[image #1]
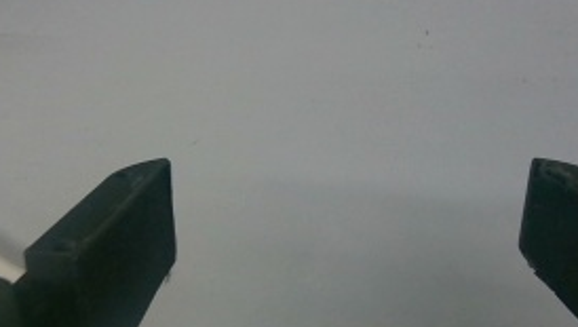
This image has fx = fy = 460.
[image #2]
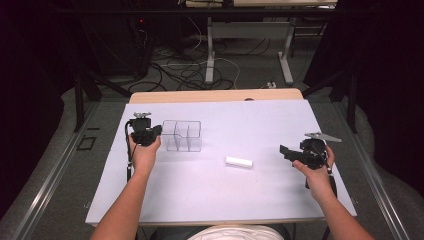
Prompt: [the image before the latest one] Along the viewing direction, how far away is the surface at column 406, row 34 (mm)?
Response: 232

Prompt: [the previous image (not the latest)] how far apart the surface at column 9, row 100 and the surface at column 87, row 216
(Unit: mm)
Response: 252

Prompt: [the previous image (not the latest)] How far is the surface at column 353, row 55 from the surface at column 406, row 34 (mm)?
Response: 30

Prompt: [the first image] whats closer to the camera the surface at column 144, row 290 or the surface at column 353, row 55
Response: surface at column 144, row 290

